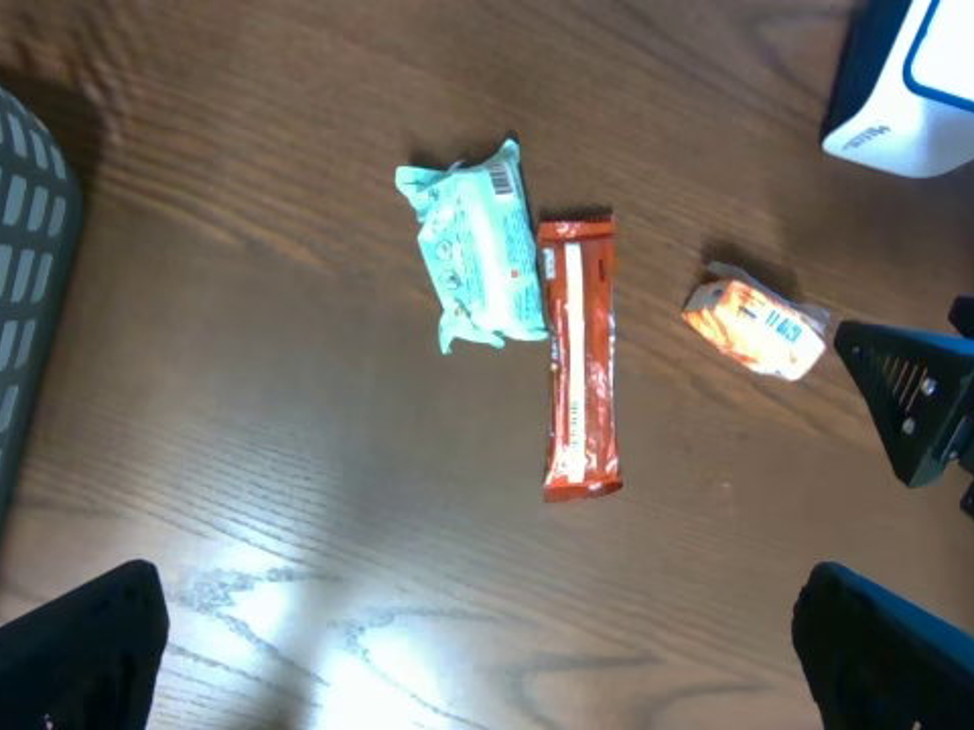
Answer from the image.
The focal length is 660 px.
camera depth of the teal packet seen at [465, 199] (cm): 38.5
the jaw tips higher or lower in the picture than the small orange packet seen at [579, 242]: lower
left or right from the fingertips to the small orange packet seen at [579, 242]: right
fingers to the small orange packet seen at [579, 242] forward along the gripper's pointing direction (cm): 33.3
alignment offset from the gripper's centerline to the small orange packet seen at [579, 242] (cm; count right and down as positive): (6.4, 4.0)
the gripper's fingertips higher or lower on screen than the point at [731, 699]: higher
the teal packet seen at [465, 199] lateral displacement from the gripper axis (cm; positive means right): -0.7
